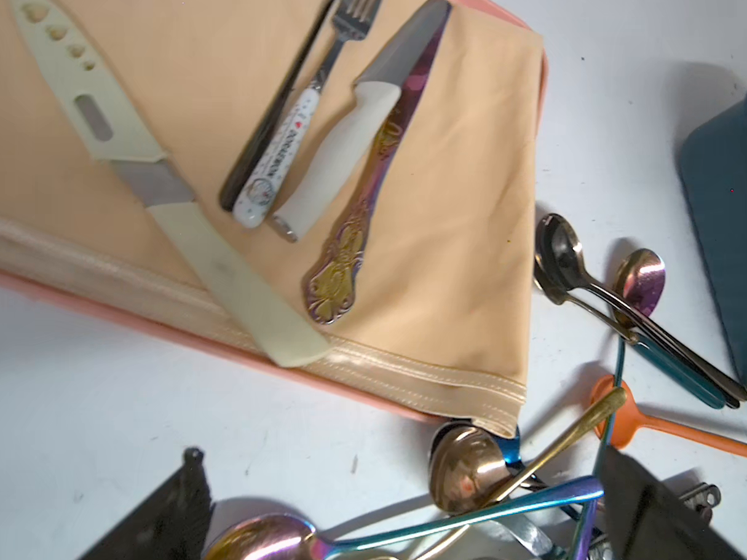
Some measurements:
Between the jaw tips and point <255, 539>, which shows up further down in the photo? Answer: point <255, 539>
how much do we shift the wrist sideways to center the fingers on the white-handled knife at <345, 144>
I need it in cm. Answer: left: 3.4 centimetres
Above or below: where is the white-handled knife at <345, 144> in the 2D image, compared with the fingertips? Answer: above
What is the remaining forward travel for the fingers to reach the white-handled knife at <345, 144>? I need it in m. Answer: approximately 0.165 metres
